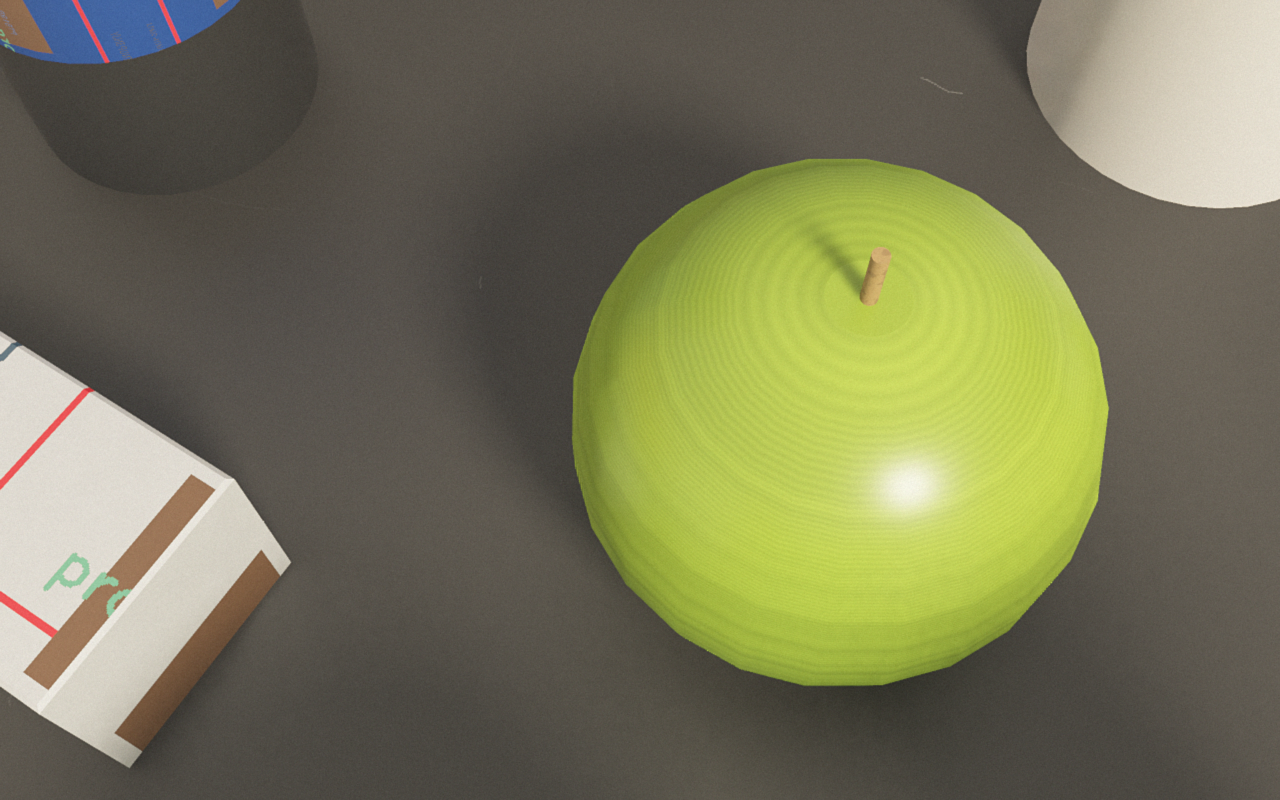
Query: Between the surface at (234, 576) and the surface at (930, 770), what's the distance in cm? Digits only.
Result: 12.0
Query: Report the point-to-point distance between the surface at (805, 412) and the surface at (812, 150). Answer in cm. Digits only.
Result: 12.1
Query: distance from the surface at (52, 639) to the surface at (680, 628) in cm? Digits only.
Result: 9.0
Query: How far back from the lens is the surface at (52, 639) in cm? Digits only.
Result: 19.2
